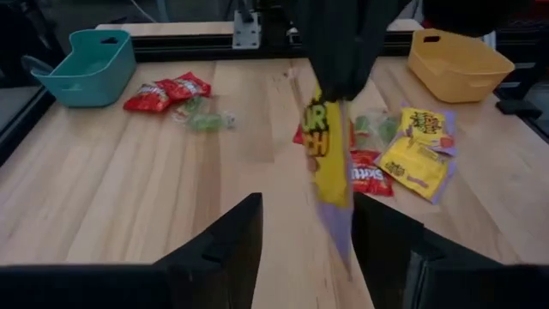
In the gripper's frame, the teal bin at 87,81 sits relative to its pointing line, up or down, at 22 mm up.
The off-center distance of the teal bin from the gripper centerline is 280 mm left.
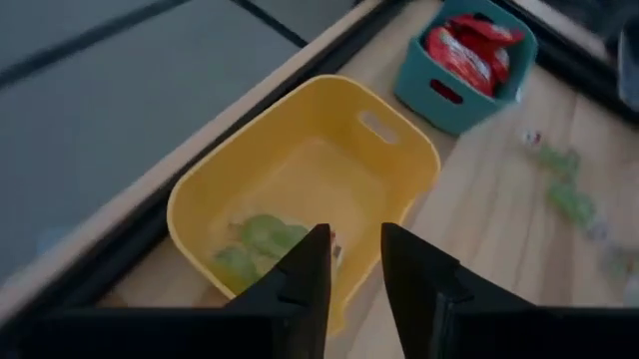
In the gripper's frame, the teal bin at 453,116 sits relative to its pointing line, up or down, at 13 mm up.
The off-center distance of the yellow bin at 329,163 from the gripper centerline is 4 mm left.
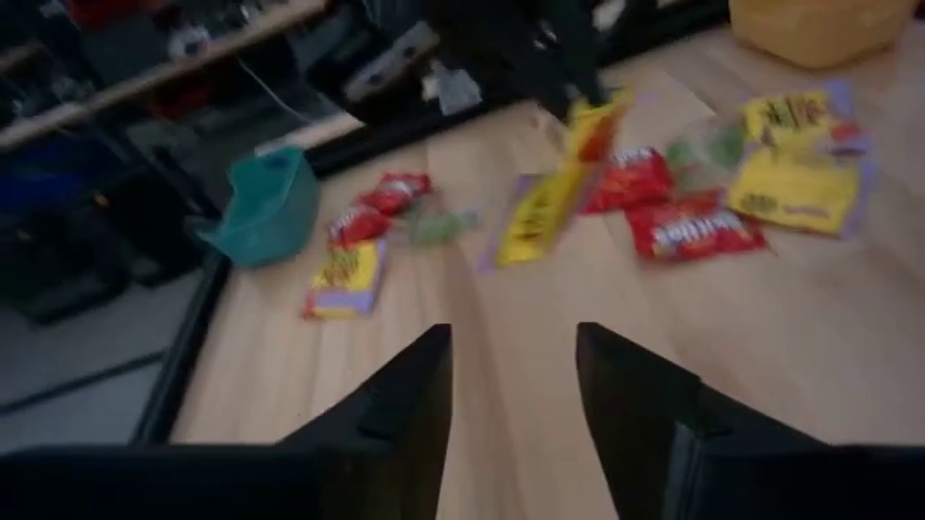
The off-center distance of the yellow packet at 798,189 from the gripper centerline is 223 mm right.
